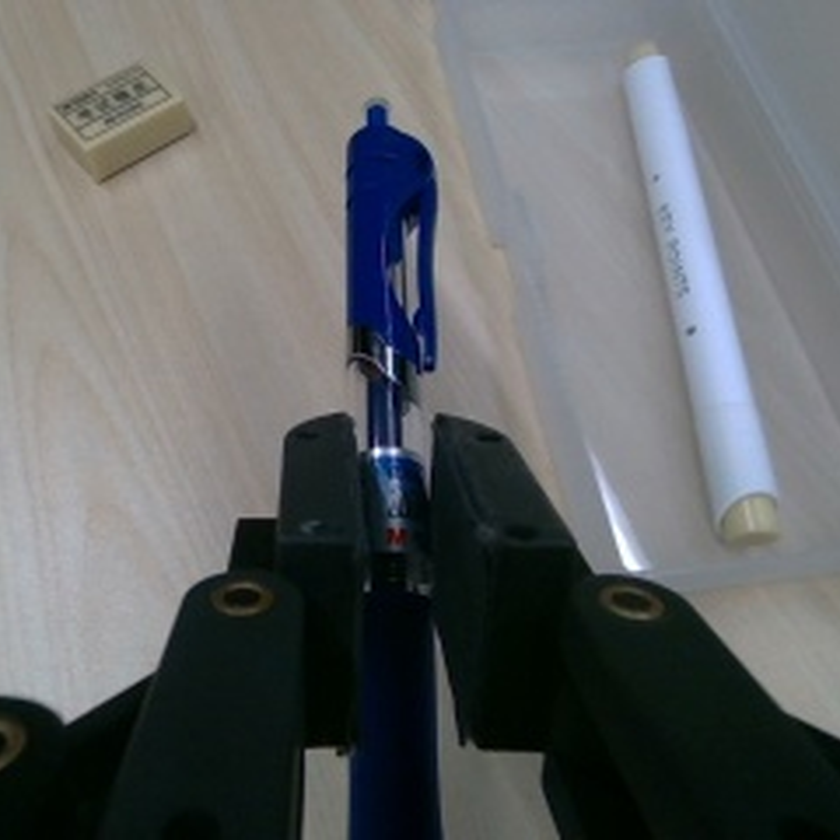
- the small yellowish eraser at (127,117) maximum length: 3.4 cm
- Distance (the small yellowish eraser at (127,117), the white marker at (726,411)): 16.5 cm
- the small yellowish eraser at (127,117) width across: 2.3 cm
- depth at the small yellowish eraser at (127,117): 20.5 cm
